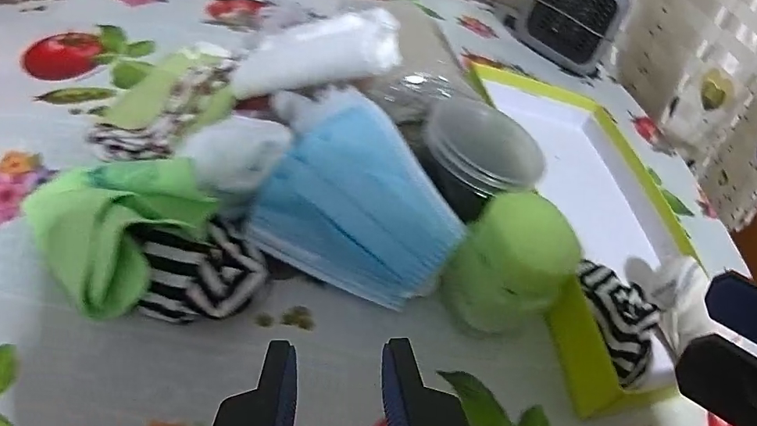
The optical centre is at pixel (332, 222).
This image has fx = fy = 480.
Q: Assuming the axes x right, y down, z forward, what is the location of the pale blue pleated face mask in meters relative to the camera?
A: (0.005, -0.009, 0.206)
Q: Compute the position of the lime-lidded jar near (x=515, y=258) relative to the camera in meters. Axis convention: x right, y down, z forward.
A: (0.077, 0.012, 0.195)
